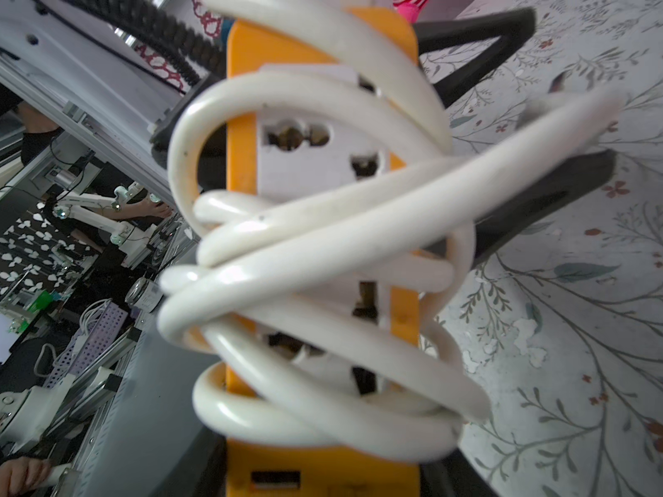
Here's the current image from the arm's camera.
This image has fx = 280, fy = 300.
(1) Which is closer to where the photo was taken from, the point at (652, 270) or the point at (295, 97)?
Solution: The closer one is the point at (295, 97).
(2) How far do you reckon the point at (161, 413) is from the point at (620, 150)? Roughly is fine.
Solution: Around 60 centimetres.
(3) Quick sanity check: the point at (161, 413) more than 20 centimetres out from the camera?
Solution: yes
